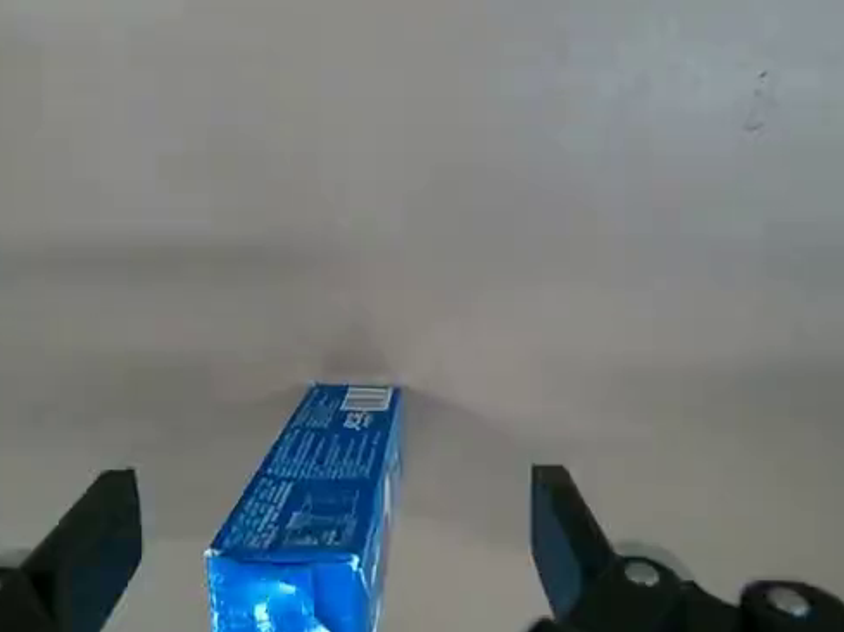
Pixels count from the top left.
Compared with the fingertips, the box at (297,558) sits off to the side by 2 cm left.
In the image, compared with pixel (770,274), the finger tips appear lower.
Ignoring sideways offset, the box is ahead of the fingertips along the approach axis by 6 cm.
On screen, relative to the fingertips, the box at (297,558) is lower.
